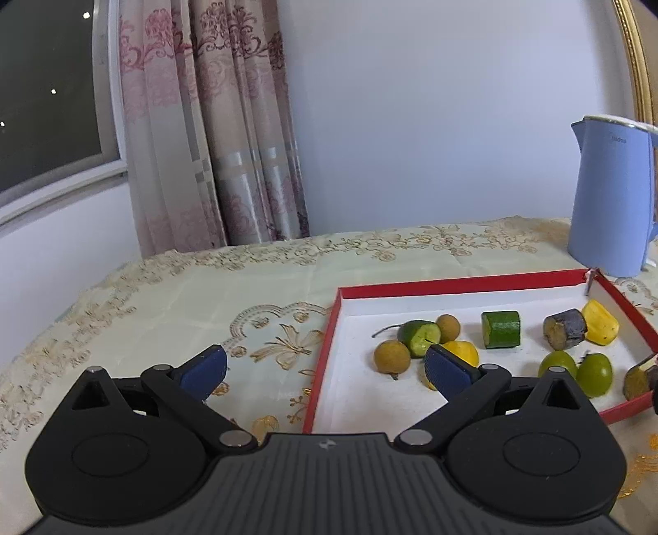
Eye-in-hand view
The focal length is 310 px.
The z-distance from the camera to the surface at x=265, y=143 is 0.987 meters.
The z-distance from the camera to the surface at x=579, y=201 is 0.347 meters.
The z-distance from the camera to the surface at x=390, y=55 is 0.890 meters.
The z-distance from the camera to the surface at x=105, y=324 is 0.383 meters.
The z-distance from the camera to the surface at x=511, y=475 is 0.039 meters.
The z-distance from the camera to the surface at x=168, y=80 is 0.624 meters.
